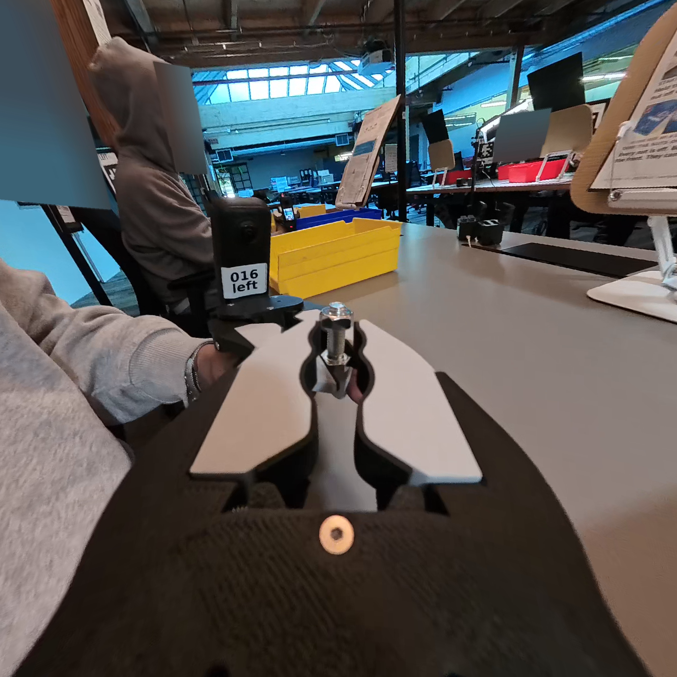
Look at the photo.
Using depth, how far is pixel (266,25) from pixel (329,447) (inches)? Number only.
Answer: 269.8
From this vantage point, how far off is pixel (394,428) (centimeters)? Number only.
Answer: 7.6
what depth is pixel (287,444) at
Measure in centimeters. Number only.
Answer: 7.1
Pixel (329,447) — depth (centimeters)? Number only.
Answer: 25.4
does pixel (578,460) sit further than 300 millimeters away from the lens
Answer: nope
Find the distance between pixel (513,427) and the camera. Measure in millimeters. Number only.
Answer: 245
